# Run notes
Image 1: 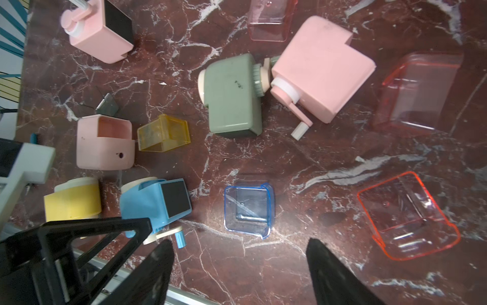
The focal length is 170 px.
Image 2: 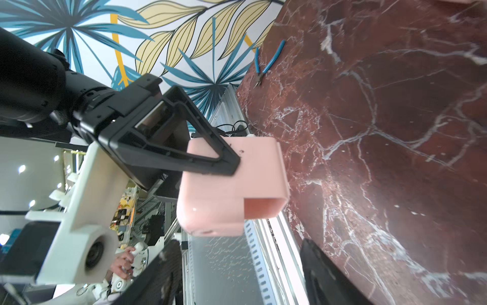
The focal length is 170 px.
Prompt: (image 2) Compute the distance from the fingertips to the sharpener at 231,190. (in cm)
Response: roughly 3.4 centimetres

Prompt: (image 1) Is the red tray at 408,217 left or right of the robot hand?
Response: right

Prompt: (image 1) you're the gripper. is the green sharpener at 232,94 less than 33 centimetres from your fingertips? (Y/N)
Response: Y

